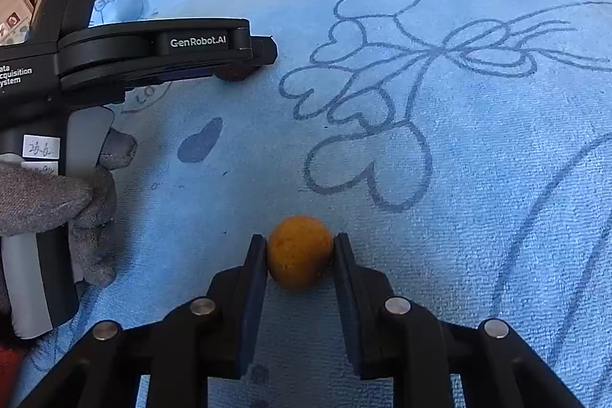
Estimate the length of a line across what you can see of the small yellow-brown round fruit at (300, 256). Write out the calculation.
Physical span ≈ 2.9 cm
Edge pixels: (300, 215), (300, 291)
Span in the image = 291 − 215 = 76 px
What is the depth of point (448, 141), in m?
0.140
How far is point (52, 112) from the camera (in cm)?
10.6
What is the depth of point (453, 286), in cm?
10.1
